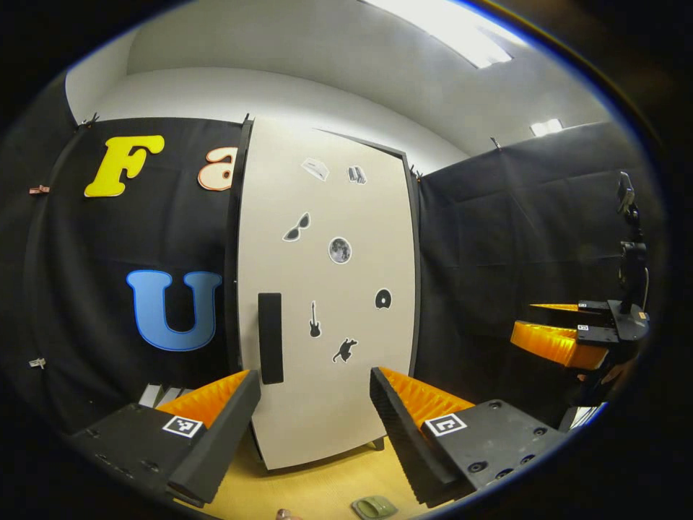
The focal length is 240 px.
Question: Point (463, 141) — depth (cm)?
Answer: Point (463, 141) is at a depth of 199.3 cm.

Question: Point (185, 375) — depth (cm)?
Answer: Point (185, 375) is at a depth of 55.2 cm.

Question: Point (114, 277) — depth (cm)?
Answer: Point (114, 277) is at a depth of 45.6 cm.

Question: Point (134, 312) — depth (cm)?
Answer: Point (134, 312) is at a depth of 48.9 cm.

Question: Point (476, 214) — depth (cm)?
Answer: Point (476, 214) is at a depth of 103.6 cm.

Question: Point (133, 328) — depth (cm)?
Answer: Point (133, 328) is at a depth of 47.5 cm.

Question: What distance separates point (443, 175) from the camera (cm)?
Answer: The camera is separated from point (443, 175) by 121.7 cm.

